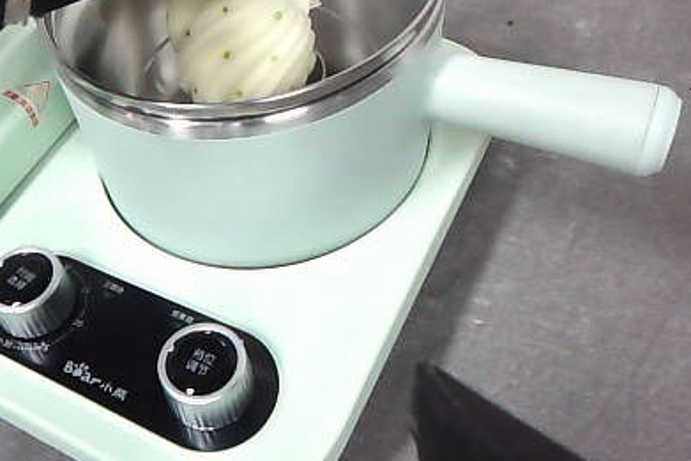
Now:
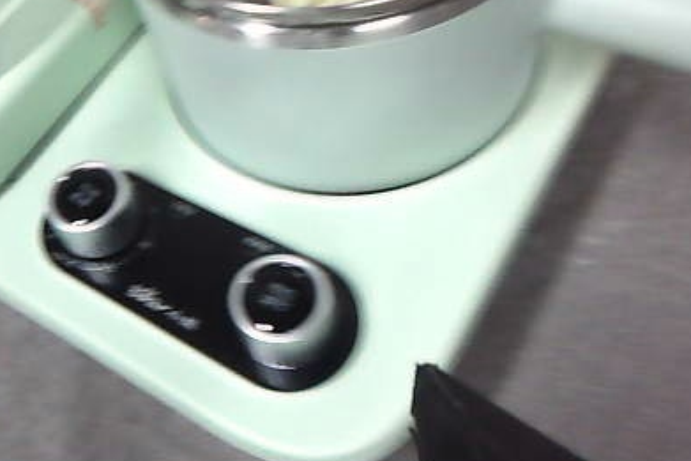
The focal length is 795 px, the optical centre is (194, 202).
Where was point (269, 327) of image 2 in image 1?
[194, 391]
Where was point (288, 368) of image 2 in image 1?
[213, 429]
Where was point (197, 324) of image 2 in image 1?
[126, 394]
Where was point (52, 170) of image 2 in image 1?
out of view
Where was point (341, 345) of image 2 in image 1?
[261, 404]
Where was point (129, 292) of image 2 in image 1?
[64, 368]
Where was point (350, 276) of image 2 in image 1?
[267, 340]
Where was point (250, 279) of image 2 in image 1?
[175, 348]
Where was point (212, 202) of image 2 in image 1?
[140, 280]
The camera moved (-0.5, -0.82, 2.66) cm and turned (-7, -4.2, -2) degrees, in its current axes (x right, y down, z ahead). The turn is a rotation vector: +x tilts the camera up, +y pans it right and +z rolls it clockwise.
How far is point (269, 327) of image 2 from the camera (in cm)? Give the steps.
In image 1: (194, 391)
Lens distortion: small
Without the rotation = (194, 391) rotated by (7, 4.2, 2) degrees = (247, 292)
Disparity in y = 292 - 327 = -35 px
Pixels from centre = 292 - 202 = 90 px
Depth = (focal length * move down - pixels from centre * move ahead) / disparity = (795 * (-0.82) - 90 * 2.66) / (-35) = (-651.9 - 239.4) / (-35) = -891.3 / (-35) = 25.5 cm
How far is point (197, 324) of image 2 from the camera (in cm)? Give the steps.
In image 1: (126, 394)
Lens distortion: small
Without the rotation = (126, 394) rotated by (7, 4.2, 2) degrees = (181, 292)
Disparity in y = 292 - 324 = -32 px
Pixels from centre = 292 - 202 = 90 px
Depth = (focal length * move down - pixels from centre * move ahead) / disparity = (795 * (-0.82) - 90 * 2.66) / (-32) = (-651.9 - 239.4) / (-32) = -891.3 / (-32) = 27.9 cm
